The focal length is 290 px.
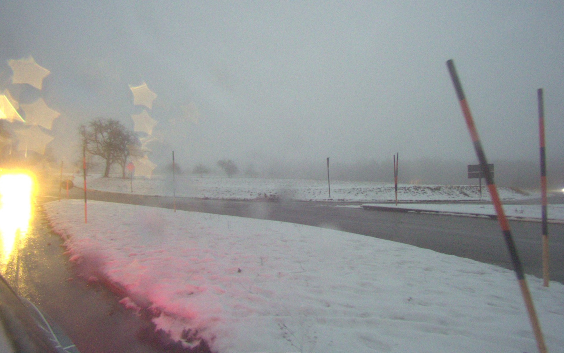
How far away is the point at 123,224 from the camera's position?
8.30 metres

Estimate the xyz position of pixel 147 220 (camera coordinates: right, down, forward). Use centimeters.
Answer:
(-391, 130, 878)

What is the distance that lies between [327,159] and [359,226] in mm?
12806

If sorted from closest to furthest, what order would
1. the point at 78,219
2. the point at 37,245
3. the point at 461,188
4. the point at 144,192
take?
the point at 37,245 → the point at 78,219 → the point at 144,192 → the point at 461,188

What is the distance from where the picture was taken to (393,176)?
13.3 meters

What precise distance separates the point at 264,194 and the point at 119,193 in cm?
1496

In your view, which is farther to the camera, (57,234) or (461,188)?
(461,188)

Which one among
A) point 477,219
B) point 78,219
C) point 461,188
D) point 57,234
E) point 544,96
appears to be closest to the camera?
point 544,96

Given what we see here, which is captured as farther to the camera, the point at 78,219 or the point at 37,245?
the point at 78,219

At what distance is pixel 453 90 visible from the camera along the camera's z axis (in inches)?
86.9

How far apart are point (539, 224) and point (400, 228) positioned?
5333 millimetres

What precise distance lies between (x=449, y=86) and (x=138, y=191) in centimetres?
3272

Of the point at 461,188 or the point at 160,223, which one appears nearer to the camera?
the point at 160,223

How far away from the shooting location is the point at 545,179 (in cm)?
4722

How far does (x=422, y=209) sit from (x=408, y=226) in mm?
3982

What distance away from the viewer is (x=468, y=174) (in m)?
29.3

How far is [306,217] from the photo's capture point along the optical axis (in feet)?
34.5

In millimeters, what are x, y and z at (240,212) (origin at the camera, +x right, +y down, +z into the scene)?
(-1531, 1498, 12112)

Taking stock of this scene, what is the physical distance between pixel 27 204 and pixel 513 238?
22.8 meters

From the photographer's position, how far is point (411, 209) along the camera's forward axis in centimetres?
1199

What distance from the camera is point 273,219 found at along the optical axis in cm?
1010

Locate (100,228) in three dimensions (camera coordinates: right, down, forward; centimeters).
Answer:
(-467, 137, 774)

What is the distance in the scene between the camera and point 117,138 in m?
42.2
